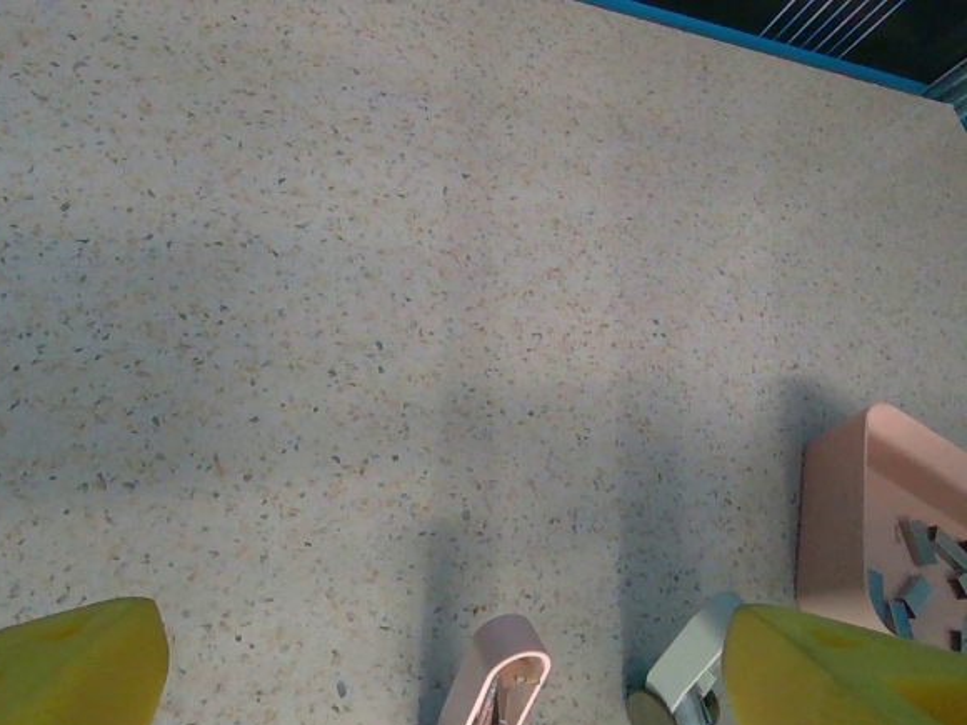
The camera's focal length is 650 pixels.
fingers closest to the stapler seen at 501,684 or the pink tray seen at 842,500: the stapler
